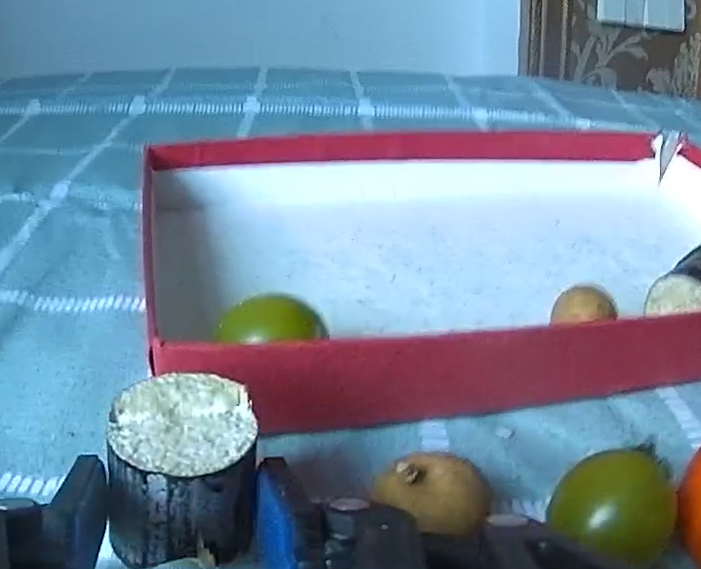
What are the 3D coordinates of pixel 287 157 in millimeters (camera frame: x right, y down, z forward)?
(-31, -64, 362)

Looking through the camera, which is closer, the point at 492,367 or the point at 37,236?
the point at 492,367

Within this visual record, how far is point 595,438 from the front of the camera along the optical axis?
0.218m

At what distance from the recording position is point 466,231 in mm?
346

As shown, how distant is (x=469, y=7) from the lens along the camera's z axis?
0.940m

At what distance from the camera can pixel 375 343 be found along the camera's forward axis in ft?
0.644

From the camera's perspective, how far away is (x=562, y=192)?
399 mm

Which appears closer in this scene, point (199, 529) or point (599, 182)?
point (199, 529)

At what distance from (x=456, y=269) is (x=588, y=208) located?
119mm

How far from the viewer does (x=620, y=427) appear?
223 millimetres

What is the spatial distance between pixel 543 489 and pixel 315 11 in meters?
0.798

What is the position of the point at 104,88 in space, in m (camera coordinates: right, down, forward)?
(-0.220, -0.183, 0.625)

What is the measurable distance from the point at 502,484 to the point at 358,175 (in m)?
0.209

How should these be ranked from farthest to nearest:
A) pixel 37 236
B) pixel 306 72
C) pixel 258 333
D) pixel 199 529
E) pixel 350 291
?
pixel 306 72, pixel 37 236, pixel 350 291, pixel 258 333, pixel 199 529

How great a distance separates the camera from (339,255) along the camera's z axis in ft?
1.032

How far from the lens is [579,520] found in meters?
0.156

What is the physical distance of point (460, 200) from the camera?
1.235 ft

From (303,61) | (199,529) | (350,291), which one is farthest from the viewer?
(303,61)

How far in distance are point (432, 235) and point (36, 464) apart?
8.25 inches

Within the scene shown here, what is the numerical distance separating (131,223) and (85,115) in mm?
239

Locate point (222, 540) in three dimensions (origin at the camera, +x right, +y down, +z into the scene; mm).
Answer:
(-23, 49, 133)

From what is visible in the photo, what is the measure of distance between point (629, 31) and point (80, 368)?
963mm

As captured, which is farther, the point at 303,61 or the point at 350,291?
the point at 303,61
